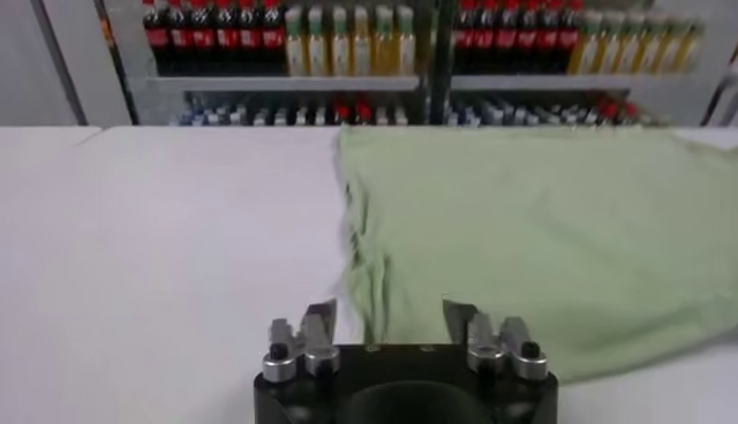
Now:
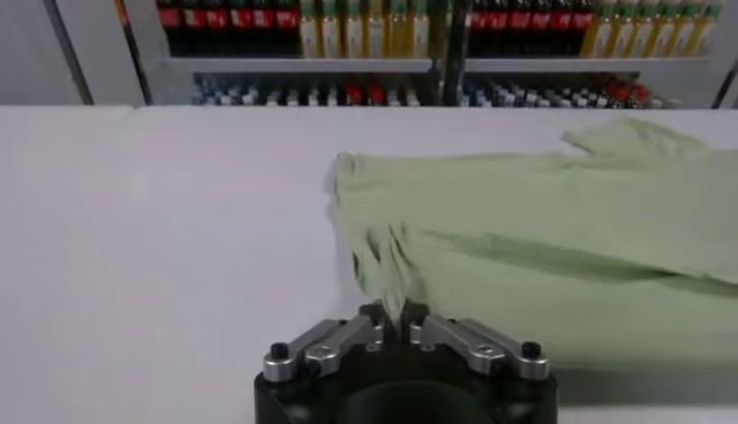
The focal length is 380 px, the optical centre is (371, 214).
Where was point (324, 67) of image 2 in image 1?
[311, 85]
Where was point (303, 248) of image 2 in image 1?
[248, 276]
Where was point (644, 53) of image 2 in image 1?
[631, 70]
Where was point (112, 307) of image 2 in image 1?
[31, 343]
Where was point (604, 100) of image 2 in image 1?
[594, 117]
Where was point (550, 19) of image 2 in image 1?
[536, 37]
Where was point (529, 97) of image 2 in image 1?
[518, 113]
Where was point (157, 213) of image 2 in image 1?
[102, 239]
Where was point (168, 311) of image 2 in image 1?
[92, 347]
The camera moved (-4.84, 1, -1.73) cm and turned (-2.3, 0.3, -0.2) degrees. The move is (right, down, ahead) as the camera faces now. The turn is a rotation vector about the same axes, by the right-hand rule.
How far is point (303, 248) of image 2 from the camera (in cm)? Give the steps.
Same point in image 1: (248, 276)
Lens distortion: small
Corrected for the turn = (248, 276) rotated by (2.3, -0.3, 0.2) degrees = (246, 260)
Shift in x = 246 − 303 = -57 px
Pixels from centre = 246 − 371 = -125 px
Depth = (focal length × move right − pixels from centre × move ahead) / shift = (380 × (-4.84) − (-125) × (-1.73)) / (-57) = (-1839.2 − 216.25) / (-57) = -2055.45 / (-57) = 36.1 cm
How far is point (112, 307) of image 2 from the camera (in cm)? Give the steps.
Same point in image 1: (31, 343)
Lens distortion: small
Corrected for the turn = (31, 343) rotated by (2.3, -0.3, 0.2) degrees = (31, 326)
Shift in x = 31 − 112 = -81 px
Pixels from centre = 31 − 371 = -340 px
Depth = (focal length × move right − pixels from centre × move ahead) / shift = (380 × (-4.84) − (-340) × (-1.73)) / (-81) = (-1839.2 − 588.2) / (-81) = -2427.4 / (-81) = 30.0 cm
